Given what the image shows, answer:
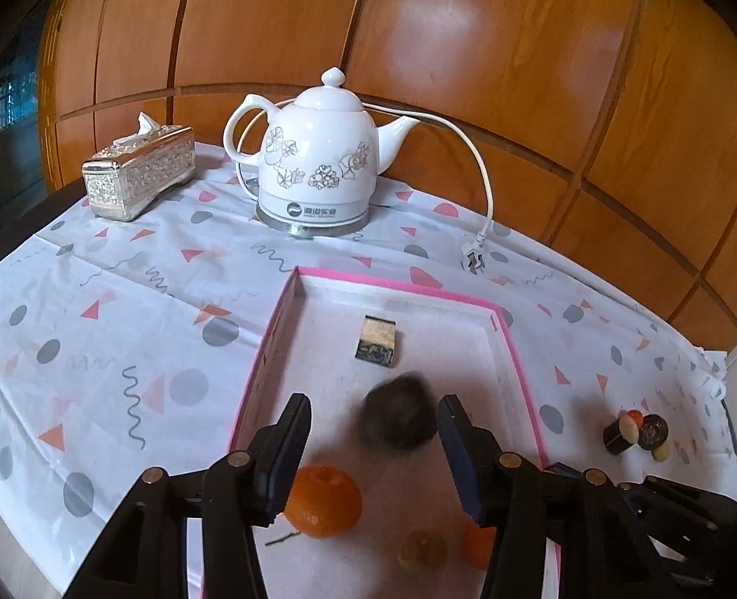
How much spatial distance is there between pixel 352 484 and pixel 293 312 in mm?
149

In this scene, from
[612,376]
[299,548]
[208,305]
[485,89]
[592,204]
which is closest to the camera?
[299,548]

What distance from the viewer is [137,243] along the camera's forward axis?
0.922 feet

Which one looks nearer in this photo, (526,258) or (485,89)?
(485,89)

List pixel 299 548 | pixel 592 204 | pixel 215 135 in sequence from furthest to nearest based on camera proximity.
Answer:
pixel 215 135 → pixel 592 204 → pixel 299 548

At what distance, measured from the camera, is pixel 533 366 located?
0.25 metres

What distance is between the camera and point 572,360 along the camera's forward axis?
0.920 feet

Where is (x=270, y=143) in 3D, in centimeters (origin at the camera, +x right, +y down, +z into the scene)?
(-10.8, -17.4, 29.2)

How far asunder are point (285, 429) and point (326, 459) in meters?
0.09

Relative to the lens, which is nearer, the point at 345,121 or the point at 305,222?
the point at 345,121

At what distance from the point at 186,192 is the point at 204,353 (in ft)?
1.04

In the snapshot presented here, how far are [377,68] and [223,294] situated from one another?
1.221ft

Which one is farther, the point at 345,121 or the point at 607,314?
the point at 607,314

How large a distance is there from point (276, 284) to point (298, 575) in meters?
0.23

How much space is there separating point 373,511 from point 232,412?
107mm

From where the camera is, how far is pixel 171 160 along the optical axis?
1.153ft

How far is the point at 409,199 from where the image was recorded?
42.7 cm

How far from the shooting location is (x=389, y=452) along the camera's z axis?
170 millimetres

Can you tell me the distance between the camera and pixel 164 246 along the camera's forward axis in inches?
11.08

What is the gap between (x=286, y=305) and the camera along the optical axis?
0.757ft

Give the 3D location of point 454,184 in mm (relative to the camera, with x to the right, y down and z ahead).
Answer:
(129, -177, 426)

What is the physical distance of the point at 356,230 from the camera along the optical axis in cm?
37.6

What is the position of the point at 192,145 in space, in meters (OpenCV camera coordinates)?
(-0.284, -0.254, 0.386)
